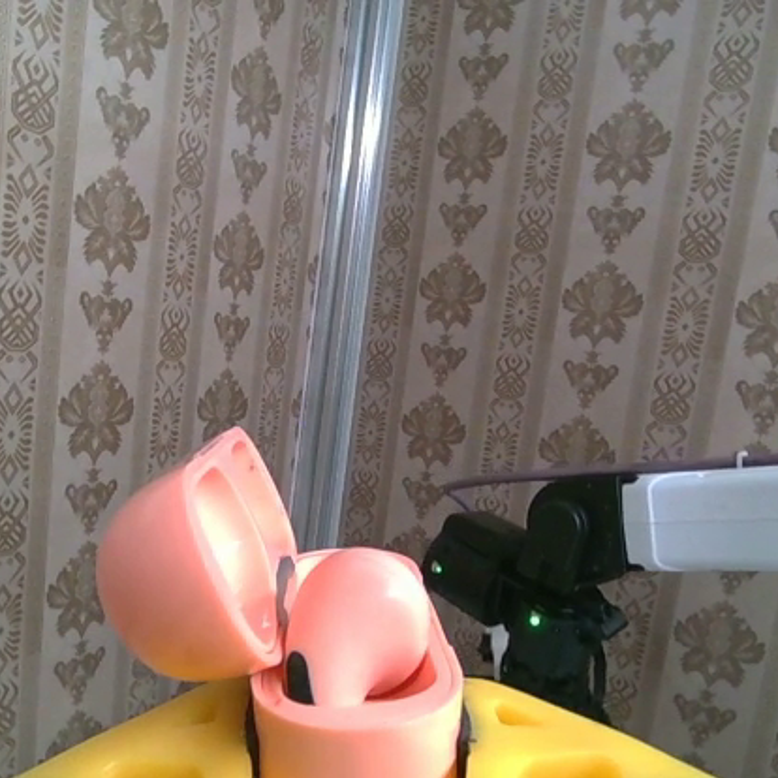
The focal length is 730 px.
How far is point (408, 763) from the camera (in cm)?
6.5
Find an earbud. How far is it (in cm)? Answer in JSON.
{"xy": [359, 624], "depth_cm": 7.2}
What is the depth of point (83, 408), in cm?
52.0
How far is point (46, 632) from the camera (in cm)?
52.5
